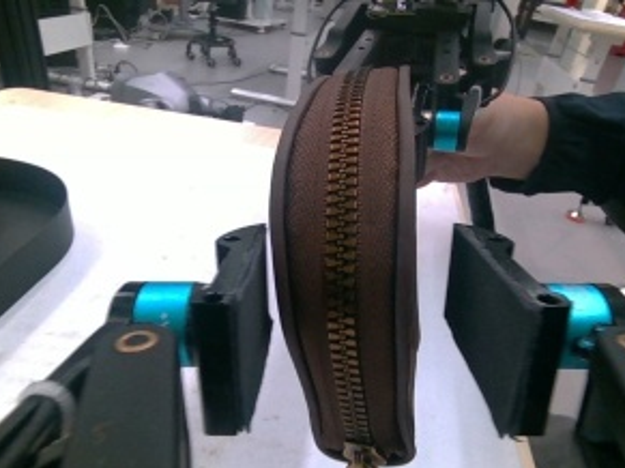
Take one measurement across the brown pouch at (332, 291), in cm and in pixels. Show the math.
Real size ≈ 2.7 cm
Edge pixels: (278, 292), (416, 290)
Size in the image = √((416 − 278)² + (292 − 290)²) = 138 px
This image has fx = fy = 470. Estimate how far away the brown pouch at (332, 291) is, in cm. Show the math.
Distance = focal length × real size ÷ size in the image = 470 × 2.7 ÷ 138 = 9.2 cm
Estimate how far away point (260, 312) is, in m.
0.10
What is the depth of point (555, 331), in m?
0.07
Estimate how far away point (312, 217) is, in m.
0.09
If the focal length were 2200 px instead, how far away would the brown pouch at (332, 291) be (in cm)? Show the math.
Distance = focal length × real size ÷ size in the image = 2200 × 2.7 ÷ 138 = 43.0 cm
